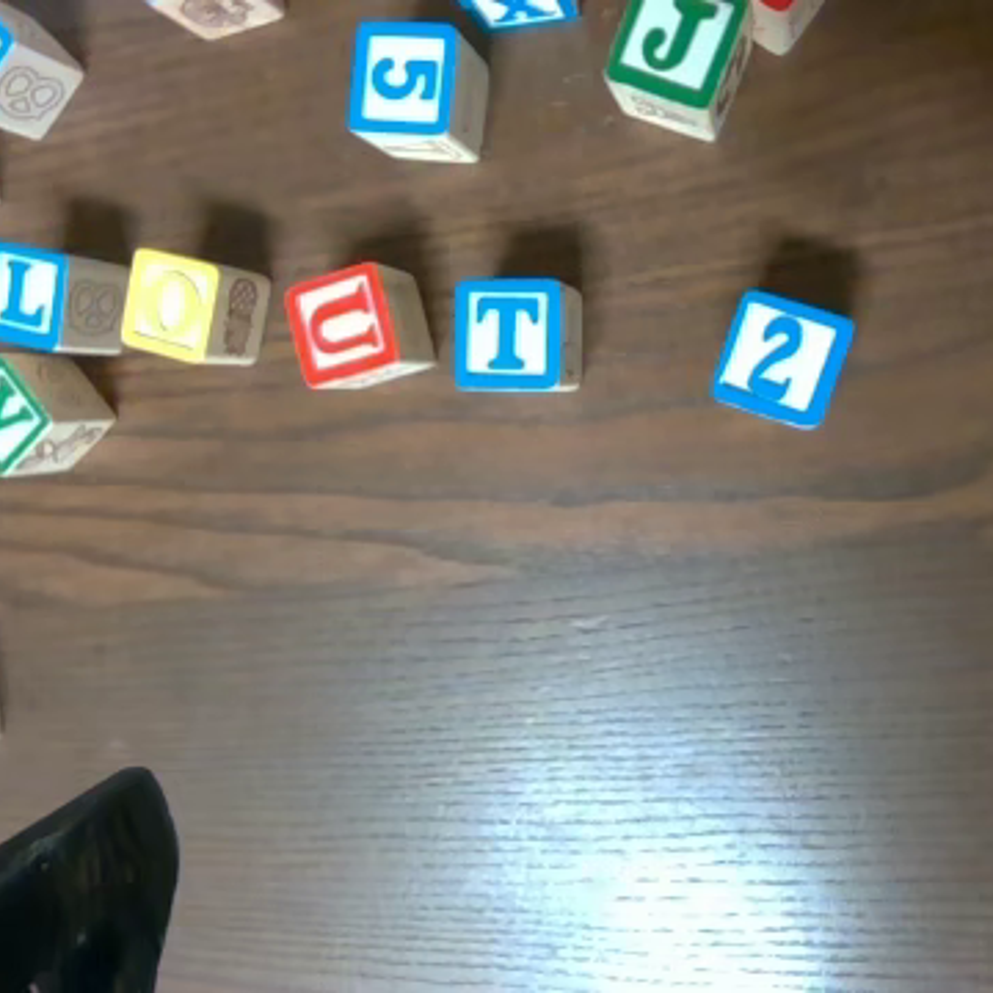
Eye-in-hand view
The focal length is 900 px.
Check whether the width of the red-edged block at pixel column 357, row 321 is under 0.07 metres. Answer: Yes
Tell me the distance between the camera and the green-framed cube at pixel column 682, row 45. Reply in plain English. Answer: Looks like 0.230 metres.
